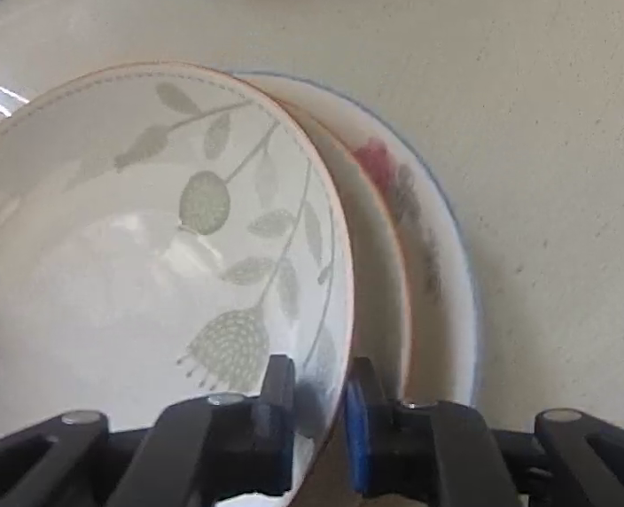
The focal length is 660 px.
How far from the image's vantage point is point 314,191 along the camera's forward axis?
16.2 centimetres

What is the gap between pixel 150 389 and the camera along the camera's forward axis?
19.2cm

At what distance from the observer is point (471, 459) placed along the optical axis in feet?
0.262

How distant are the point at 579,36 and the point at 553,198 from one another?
0.230 ft

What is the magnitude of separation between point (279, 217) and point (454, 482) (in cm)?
11.3

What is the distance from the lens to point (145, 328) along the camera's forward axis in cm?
19.8

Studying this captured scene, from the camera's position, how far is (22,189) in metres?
0.208

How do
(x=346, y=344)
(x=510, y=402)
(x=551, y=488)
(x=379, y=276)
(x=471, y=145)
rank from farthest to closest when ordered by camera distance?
(x=471, y=145) > (x=510, y=402) > (x=379, y=276) > (x=346, y=344) > (x=551, y=488)

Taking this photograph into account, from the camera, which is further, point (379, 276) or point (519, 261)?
point (519, 261)

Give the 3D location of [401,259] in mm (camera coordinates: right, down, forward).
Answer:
(21, 1, 155)

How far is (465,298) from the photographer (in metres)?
0.166

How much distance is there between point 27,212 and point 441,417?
168 mm

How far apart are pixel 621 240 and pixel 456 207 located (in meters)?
0.058

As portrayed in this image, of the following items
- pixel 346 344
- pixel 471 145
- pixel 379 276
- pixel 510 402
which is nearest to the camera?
pixel 346 344

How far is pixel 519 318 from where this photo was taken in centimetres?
19.8

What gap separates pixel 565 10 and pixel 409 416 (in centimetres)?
19.9

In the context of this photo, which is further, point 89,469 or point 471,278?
point 471,278

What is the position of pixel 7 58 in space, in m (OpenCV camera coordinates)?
(-0.188, -0.118, 0.359)

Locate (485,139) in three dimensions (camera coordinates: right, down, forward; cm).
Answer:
(6.2, -4.0, 22.5)

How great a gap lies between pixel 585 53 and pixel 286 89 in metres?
0.113

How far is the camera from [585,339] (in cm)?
18.8

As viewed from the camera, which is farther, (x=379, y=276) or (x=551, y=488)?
(x=379, y=276)

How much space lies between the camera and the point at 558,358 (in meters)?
0.189
